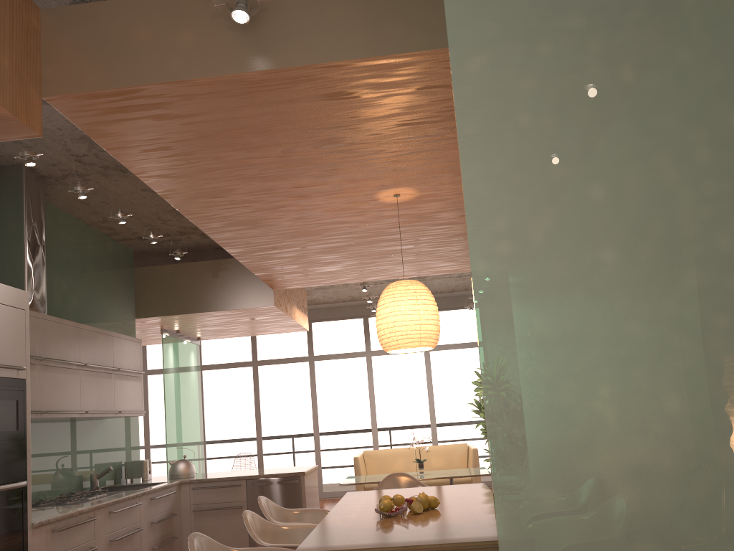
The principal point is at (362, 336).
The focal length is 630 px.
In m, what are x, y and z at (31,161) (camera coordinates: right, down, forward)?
(-1.88, -1.00, 3.61)

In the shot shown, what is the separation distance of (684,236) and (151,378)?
11.1 m

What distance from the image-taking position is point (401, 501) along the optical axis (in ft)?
12.4

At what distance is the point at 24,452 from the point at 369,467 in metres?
6.47

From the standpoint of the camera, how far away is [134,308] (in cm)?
696

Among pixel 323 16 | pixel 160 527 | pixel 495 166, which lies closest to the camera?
pixel 495 166

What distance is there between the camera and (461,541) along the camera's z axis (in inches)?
106

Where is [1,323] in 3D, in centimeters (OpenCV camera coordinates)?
(-205, -7, 359)

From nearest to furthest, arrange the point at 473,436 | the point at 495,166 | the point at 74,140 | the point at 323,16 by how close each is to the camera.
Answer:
the point at 495,166, the point at 323,16, the point at 74,140, the point at 473,436

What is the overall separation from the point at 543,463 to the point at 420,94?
209 cm

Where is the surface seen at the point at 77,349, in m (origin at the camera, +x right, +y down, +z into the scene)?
(-2.25, 0.09, 4.98)

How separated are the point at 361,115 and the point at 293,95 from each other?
38 cm

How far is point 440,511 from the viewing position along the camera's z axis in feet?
11.6

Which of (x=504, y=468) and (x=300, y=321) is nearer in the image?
(x=504, y=468)

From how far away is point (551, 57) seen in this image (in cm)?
138

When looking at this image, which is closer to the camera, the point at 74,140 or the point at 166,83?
the point at 166,83

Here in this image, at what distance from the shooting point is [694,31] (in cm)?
136

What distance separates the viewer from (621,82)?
4.47ft

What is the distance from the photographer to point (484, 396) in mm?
1312

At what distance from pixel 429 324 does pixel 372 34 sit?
1802 mm

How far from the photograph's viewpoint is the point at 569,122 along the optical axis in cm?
136

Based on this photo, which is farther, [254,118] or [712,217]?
[254,118]

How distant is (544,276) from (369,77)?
1.71 meters
